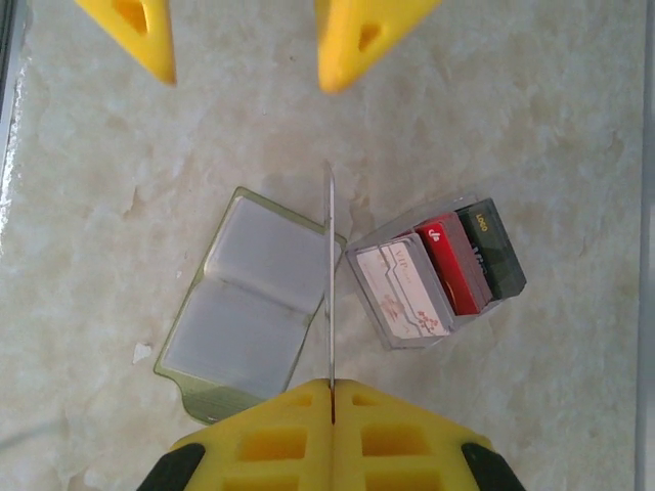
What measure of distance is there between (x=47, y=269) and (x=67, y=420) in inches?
4.20

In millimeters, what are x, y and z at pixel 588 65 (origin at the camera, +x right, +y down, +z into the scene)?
(337, -237, 513)

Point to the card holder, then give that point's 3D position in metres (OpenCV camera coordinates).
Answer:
(249, 308), at (-0.063, 0.047, 0.323)

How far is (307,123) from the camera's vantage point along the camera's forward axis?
35.8cm

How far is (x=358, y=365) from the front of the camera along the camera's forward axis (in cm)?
36.9

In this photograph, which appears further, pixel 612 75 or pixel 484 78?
pixel 612 75

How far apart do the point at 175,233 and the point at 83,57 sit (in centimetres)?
14.3

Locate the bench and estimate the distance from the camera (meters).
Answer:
(532, 123), 0.469 meters

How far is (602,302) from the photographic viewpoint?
0.504 metres

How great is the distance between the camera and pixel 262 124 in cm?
34.2

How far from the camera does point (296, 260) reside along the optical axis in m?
0.337

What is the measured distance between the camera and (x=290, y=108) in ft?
1.157

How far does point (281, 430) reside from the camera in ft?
0.232

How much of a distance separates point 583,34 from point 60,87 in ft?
1.937

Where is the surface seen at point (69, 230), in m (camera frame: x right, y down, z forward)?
(-0.184, -0.014, 0.284)

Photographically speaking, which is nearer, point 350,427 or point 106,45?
point 350,427

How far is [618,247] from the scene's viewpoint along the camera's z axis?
1.709 feet

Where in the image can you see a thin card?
(330, 266)

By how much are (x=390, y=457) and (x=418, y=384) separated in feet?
1.167

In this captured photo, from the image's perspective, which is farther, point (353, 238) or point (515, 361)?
point (515, 361)
